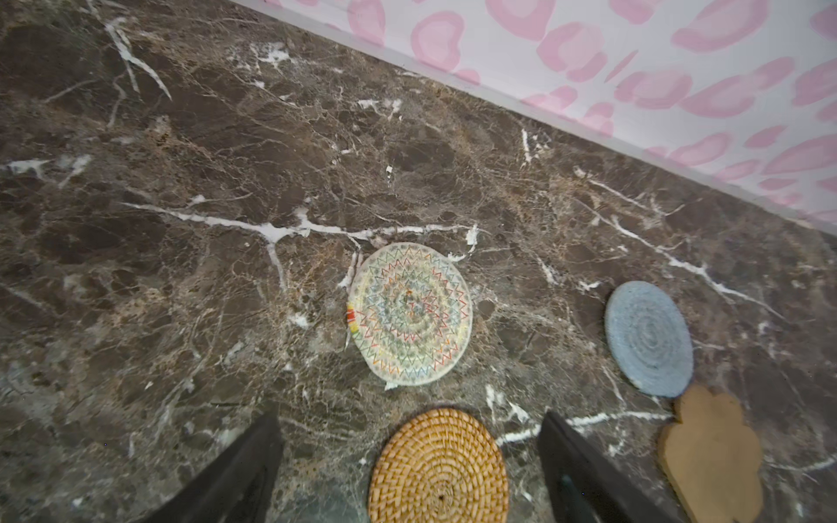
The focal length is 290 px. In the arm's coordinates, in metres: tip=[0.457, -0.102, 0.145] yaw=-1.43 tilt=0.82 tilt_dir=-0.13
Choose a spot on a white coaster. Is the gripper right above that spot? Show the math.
White coaster: pixel (410, 312)
Where the gripper would land: (355, 393)
Error right in the image ≈ 0.040 m
Error up in the image ≈ 0.056 m
Image right, in the arm's axes = (cos(yaw), sin(yaw)) = (cos(-1.43), sin(-1.43)) = (0.140, -0.990)
Image up, in the arm's axes = (-sin(yaw), cos(yaw)) = (0.990, 0.140)
Move = error right × image right + error up × image up = 0.040 × (0.140, -0.990) + 0.056 × (0.990, 0.140) = (0.061, -0.032) m
New position = tip + move = (0.457, -0.102) + (0.061, -0.032) = (0.518, -0.134) m
Length of the move = √(0.061² + (-0.032)²) = 0.069 m
Lined up (within 0.02 m)? 0.069 ≥ 0.02, so no
